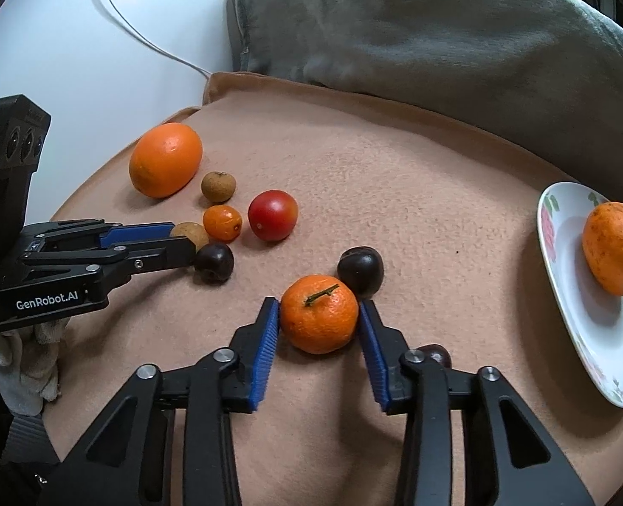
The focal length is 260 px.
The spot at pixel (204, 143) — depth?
approx. 25.3 centimeters
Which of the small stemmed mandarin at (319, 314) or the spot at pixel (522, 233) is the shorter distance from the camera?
the small stemmed mandarin at (319, 314)
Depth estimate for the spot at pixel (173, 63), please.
approx. 25.2 centimeters
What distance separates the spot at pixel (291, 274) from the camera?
approx. 15.0 centimeters
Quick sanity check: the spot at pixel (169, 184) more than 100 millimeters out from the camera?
yes
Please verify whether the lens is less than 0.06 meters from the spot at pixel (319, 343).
no
